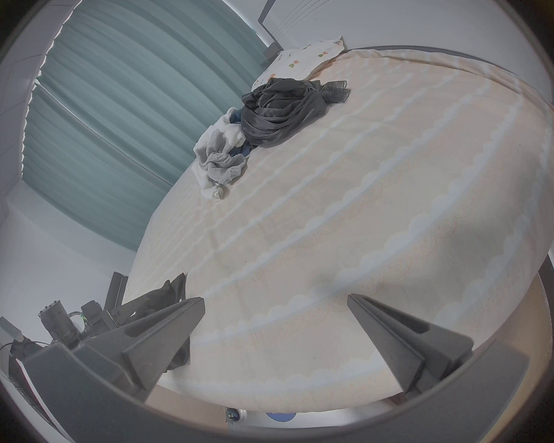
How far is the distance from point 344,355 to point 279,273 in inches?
4.42

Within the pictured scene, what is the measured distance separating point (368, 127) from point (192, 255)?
449mm

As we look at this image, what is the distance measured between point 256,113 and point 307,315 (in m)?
0.378

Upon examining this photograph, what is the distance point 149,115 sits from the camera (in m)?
1.025

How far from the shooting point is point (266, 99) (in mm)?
293

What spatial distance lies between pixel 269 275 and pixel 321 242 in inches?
3.05

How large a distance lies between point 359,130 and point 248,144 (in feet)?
1.009

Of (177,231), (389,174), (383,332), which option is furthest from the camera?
(177,231)

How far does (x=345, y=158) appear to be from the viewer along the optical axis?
20.7 centimetres

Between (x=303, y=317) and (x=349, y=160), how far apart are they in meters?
0.205

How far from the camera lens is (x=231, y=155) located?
0.414 meters

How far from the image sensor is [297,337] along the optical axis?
13.5cm

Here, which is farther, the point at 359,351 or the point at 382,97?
the point at 382,97

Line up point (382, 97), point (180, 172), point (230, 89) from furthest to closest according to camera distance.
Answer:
1. point (180, 172)
2. point (230, 89)
3. point (382, 97)

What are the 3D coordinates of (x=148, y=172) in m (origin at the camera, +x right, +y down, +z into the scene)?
(-1.430, -0.543, 1.395)

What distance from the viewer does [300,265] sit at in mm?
175

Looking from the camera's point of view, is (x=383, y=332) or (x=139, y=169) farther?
(x=139, y=169)

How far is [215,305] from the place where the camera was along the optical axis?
22.5cm

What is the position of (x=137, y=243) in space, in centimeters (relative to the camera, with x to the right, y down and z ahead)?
(-227.7, 36.1, 200.9)

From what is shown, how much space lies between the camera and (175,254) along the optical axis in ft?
1.420

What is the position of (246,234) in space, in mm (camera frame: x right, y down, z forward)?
(-50, 22, 262)

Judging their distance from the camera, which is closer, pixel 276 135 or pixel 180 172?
pixel 276 135

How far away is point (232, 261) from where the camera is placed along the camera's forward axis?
25.2 centimetres
